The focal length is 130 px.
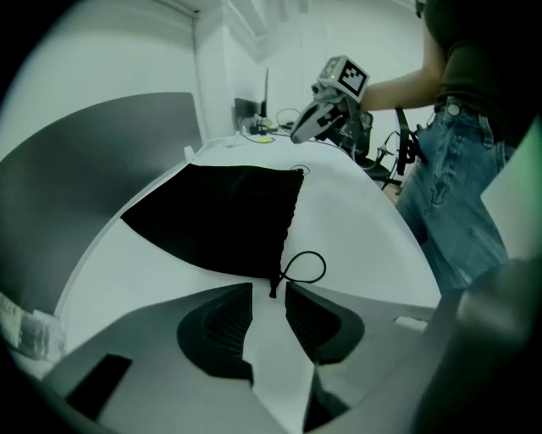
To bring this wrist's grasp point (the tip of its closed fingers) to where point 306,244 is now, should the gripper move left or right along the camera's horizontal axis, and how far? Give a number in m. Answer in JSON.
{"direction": "right", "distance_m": 0.033}

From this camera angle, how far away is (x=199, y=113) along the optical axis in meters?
0.675

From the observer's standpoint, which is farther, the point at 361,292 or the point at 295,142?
the point at 295,142

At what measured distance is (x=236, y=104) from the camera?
67.0 cm

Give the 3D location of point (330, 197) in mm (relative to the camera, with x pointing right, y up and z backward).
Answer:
(105, 36, -215)

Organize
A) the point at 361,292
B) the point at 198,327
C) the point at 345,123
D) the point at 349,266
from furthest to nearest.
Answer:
the point at 345,123 → the point at 349,266 → the point at 361,292 → the point at 198,327

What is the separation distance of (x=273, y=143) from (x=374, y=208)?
48.7cm

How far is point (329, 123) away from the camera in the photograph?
0.653ft

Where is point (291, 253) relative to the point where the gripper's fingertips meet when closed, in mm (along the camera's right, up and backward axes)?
(15, 13, -31)

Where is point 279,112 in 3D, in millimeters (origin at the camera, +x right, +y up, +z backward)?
(97, 1404, -1419)

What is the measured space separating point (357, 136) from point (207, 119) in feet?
3.302

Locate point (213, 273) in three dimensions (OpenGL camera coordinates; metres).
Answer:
(-0.062, -0.060, -0.125)

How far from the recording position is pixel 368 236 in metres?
0.151

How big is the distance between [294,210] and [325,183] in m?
0.117

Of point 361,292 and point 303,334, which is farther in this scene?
point 361,292

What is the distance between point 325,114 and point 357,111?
65mm

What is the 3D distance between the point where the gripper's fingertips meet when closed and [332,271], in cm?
5.8

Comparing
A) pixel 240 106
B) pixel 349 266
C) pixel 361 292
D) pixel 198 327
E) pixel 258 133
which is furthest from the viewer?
pixel 240 106

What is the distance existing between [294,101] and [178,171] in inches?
69.49

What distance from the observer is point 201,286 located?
114 millimetres

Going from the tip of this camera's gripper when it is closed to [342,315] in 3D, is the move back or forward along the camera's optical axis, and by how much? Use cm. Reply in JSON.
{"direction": "back", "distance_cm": 6.1}

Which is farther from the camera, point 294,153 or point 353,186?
point 294,153

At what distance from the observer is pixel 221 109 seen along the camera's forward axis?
700mm

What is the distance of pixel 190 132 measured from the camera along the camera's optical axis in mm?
381

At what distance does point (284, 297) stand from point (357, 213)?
17.0 centimetres

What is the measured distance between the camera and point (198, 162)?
0.395 metres

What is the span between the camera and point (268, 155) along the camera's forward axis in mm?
397
